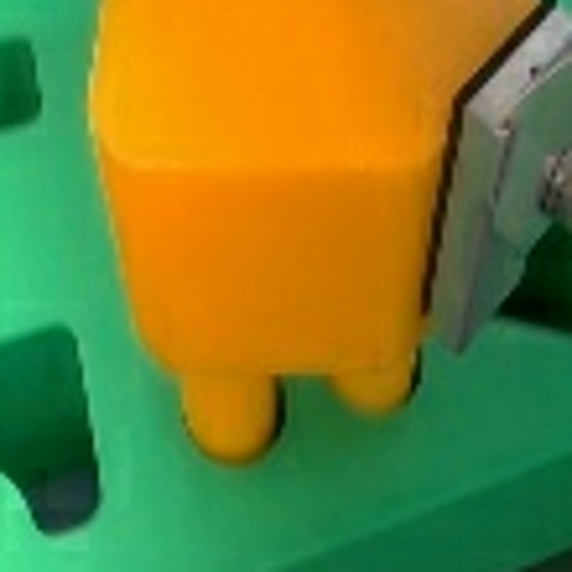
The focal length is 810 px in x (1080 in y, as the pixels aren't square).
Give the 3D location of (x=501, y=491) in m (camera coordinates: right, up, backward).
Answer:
(0.046, -0.033, -0.173)

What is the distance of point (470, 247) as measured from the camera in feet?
0.388

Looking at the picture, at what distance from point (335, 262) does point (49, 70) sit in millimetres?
132

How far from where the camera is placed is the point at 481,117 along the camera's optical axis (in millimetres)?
105

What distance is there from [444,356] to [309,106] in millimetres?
83

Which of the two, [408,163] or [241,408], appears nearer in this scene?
[408,163]

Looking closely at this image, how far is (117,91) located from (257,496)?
2.98 inches

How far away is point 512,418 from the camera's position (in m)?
0.176

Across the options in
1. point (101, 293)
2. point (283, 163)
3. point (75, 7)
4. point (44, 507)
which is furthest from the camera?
point (75, 7)

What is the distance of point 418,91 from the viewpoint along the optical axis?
113 mm

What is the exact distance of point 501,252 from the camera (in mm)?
123

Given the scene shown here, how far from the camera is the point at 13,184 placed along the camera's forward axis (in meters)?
0.202

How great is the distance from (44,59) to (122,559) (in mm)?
114

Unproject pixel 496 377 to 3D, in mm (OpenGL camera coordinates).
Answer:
(47, -15, -180)

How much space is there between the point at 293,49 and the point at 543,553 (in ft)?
0.448

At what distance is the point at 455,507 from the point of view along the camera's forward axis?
169mm

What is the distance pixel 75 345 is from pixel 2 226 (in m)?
0.031

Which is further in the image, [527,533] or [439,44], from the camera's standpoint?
[527,533]

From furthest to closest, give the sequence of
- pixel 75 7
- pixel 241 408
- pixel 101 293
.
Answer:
pixel 75 7
pixel 101 293
pixel 241 408

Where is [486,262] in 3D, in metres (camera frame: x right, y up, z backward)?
(0.030, 0.003, -0.121)

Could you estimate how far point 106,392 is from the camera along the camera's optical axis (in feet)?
0.575

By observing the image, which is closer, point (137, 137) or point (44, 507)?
point (137, 137)

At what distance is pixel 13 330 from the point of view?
0.597 feet
